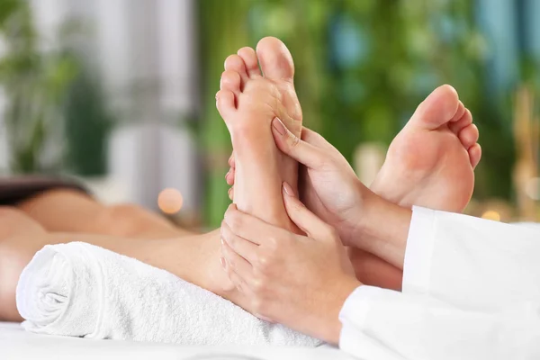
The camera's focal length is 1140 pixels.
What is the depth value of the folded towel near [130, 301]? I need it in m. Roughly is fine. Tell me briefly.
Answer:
1.3 metres.
